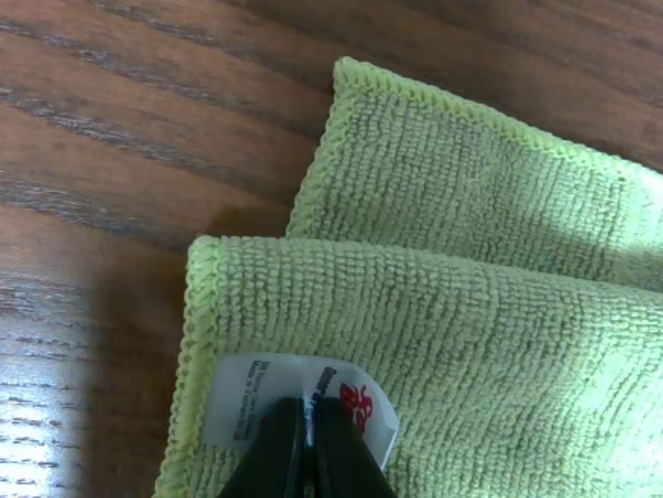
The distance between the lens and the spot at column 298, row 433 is 8 cm.
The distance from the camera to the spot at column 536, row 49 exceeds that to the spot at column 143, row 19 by 2 cm.
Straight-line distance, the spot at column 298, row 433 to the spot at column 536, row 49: 10 cm.
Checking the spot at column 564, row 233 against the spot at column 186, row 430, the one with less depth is the spot at column 186, row 430.
